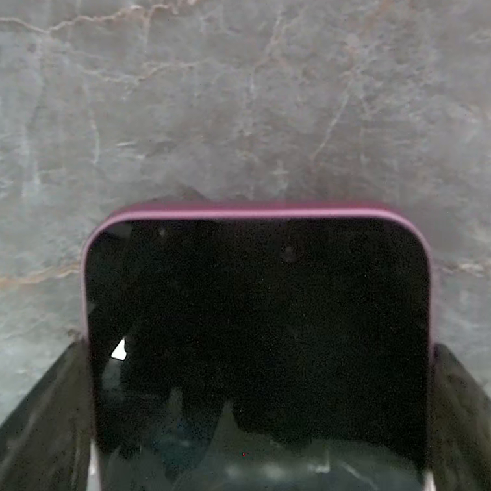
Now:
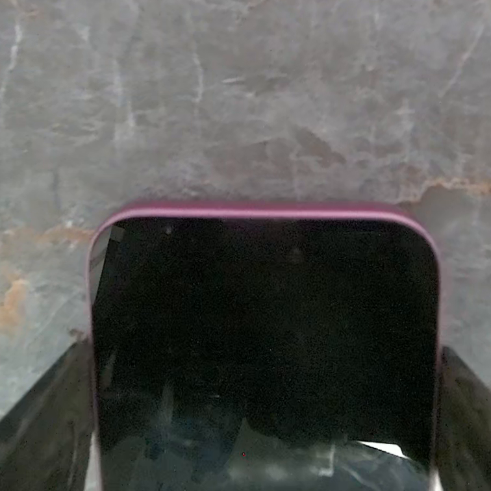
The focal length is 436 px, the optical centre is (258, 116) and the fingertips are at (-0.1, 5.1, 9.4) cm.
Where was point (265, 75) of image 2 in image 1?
[154, 139]
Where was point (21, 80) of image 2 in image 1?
out of view
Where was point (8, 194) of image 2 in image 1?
out of view
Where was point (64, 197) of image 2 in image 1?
out of view
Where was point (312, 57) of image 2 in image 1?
[195, 123]
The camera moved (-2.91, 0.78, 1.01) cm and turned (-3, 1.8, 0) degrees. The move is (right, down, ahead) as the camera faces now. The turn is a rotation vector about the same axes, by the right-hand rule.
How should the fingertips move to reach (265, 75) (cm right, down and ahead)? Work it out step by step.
In image 1: (154, 139)
Lens distortion: small
Without the rotation = (154, 139) rotated by (3, -1.8, 0) degrees = (140, 116)
Shift in x = 140 - 265 = -125 px
Pixels from centre = 140 - 258 = -118 px
Depth = (focal length × move right - pixels from centre × move ahead) / shift = (436 × (-2.91) - (-118) × 1.01) / (-125) = (-1268.76 - (-119.18)) / (-125) = -1149.58 / (-125) = 9.2 cm
Right of the camera = (x - centre x) × depth / focal length = (265 - 258) × 9.2 / 436 = 0.1 cm
Down from the camera = (y - centre y) × depth / focal length = (75 - 116) × 9.2 / 436 = -0.9 cm
From the fingertips = (right, down, depth) - fingertips = (0.1, -0.9, 9.2) - (-0.1, 5.1, 9.4) = (0.2, -6.0, -0.2) cm
If I closed now, would that point be between the fingertips? no
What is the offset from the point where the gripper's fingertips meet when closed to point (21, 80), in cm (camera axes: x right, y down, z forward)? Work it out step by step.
In image 1: out of view, so can't triangulate
Estimated depth ≈ 9.2 cm
Right of the camera = (x - centre x) × depth / focal length = (21 - 258) × 9.2 / 436 = -5.0 cm
Down from the camera = (y - centre y) × depth / focal length = (80 - 116) × 9.2 / 436 = -0.8 cm
From the fingertips = (right, down, depth) - fingertips = (-5.0, -0.8, 9.2) - (-0.1, 5.1, 9.4) = (-4.9, -5.9, -0.2) cm
If I closed now, would that point be between the fingertips? no
